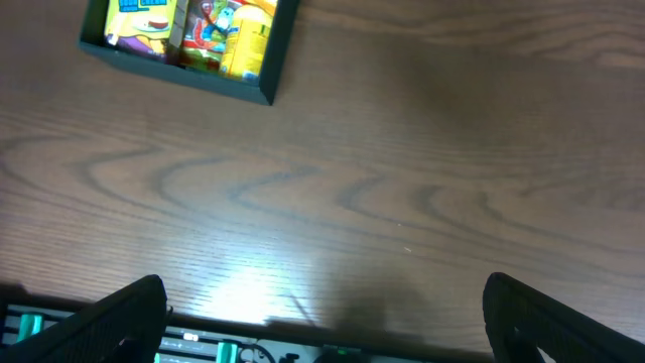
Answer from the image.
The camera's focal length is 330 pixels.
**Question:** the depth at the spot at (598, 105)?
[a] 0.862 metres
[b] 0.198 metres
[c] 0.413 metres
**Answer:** [c] 0.413 metres

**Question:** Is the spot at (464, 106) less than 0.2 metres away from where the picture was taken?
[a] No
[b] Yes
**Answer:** [a] No

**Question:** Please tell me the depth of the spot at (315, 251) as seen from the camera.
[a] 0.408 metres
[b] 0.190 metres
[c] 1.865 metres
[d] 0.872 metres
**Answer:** [a] 0.408 metres

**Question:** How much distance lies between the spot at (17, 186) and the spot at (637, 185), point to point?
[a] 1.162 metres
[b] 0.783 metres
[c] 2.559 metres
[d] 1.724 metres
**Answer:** [b] 0.783 metres

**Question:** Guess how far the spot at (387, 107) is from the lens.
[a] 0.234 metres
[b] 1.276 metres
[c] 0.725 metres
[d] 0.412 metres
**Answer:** [d] 0.412 metres

